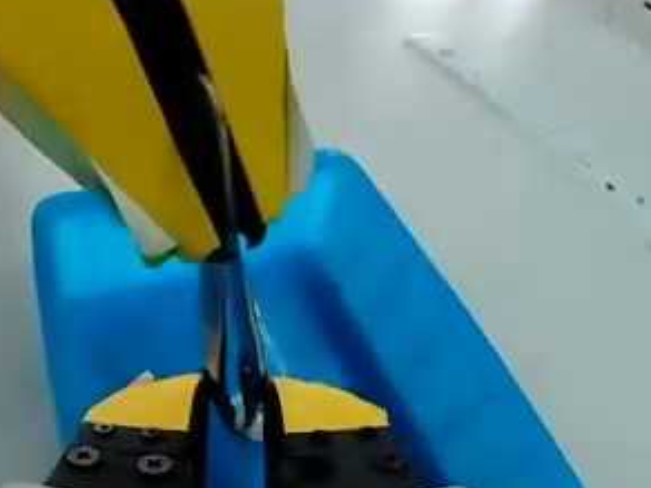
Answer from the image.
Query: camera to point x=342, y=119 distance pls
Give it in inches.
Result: 11.7 inches
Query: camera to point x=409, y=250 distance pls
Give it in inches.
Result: 6.4 inches
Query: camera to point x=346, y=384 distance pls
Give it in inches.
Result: 6.9 inches
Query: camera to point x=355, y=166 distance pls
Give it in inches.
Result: 7.1 inches
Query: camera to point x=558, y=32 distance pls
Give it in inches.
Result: 23.0 inches
